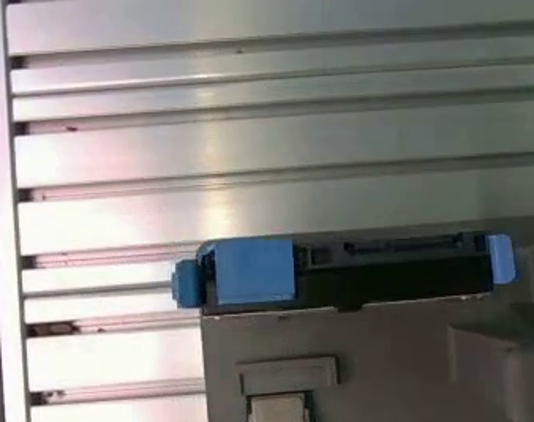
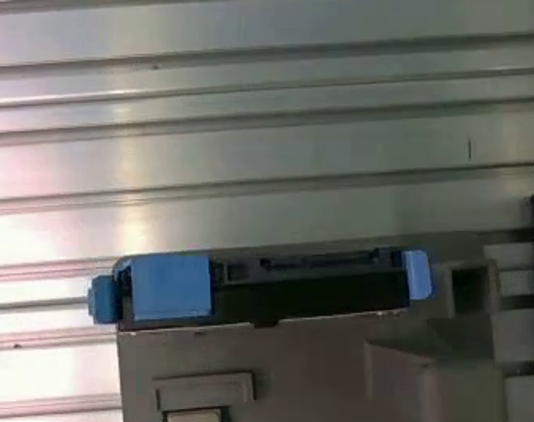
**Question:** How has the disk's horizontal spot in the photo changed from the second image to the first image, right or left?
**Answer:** right

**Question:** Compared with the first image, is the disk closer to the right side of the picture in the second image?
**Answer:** no

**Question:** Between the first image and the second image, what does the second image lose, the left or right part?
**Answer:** left

